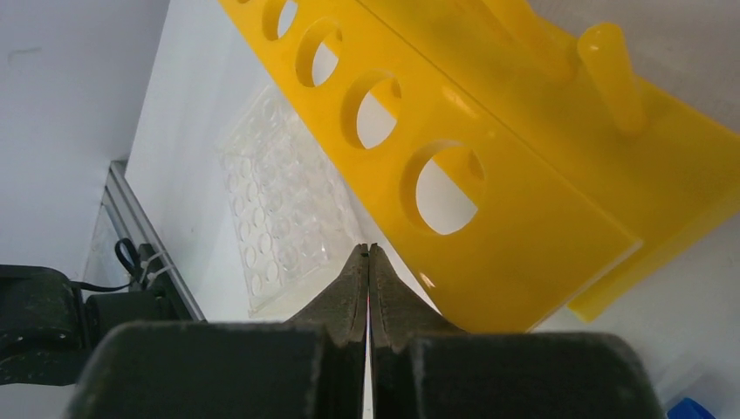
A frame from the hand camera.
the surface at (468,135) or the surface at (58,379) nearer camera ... the surface at (468,135)
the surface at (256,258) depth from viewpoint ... 28.7 centimeters
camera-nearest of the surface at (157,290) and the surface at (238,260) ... the surface at (238,260)
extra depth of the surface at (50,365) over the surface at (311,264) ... 3.8 centimeters
